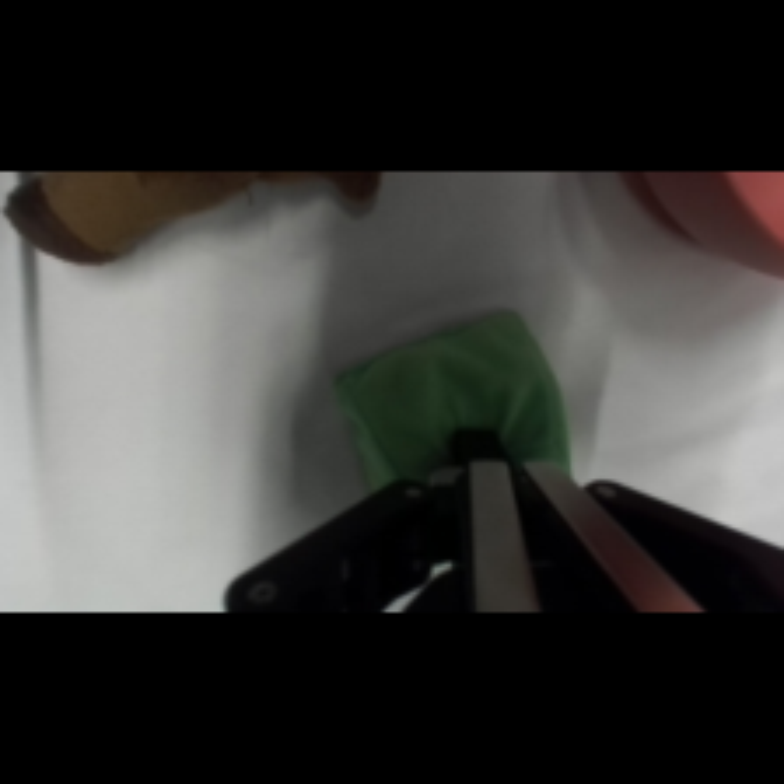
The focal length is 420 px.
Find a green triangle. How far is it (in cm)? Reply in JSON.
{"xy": [456, 397], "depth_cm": 15.6}
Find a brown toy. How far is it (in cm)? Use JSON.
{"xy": [124, 208], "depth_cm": 12.5}
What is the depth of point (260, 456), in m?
0.177
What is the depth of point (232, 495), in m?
0.179
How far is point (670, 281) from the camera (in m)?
0.184
